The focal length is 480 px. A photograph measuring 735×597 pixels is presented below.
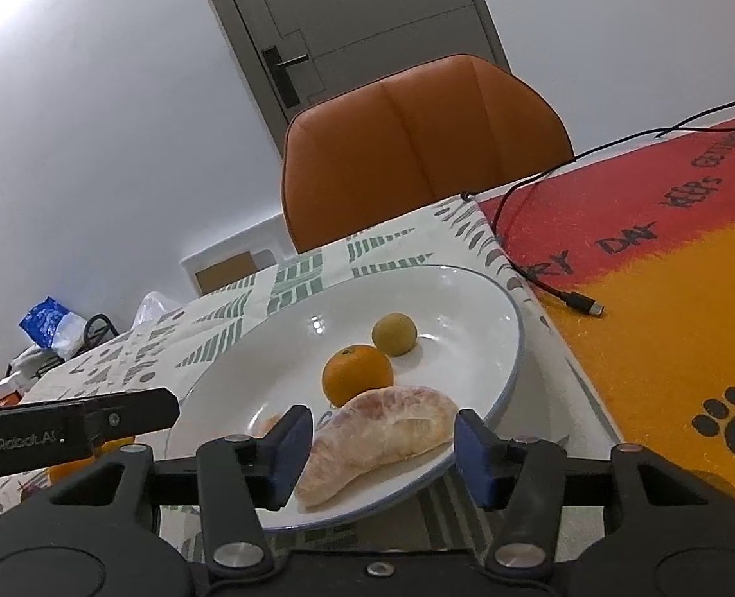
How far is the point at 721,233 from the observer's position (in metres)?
0.28

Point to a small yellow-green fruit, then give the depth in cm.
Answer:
(394, 334), 29.2 cm

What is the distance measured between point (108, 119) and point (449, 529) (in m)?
1.92

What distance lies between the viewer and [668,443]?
0.17 m

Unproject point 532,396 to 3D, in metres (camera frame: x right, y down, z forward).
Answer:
(0.079, 0.047, 0.217)

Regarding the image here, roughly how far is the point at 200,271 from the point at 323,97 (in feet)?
2.68

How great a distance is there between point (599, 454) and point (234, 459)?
14.5 cm

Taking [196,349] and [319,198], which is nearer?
[196,349]

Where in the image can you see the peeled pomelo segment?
[380,443]

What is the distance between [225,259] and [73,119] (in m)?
0.88

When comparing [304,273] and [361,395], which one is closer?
[361,395]

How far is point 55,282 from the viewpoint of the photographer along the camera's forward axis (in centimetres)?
184.3

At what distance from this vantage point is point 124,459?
8.1 cm

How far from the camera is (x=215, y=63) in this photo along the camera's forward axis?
1.53m

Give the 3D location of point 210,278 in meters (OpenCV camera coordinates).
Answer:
(-0.617, -0.078, 1.819)

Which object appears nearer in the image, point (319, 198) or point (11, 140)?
point (319, 198)

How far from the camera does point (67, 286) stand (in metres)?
1.85

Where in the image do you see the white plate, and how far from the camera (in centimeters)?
(470, 296), 27.6 centimeters

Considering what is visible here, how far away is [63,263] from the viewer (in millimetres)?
1811

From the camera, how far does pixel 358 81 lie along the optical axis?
5.205ft
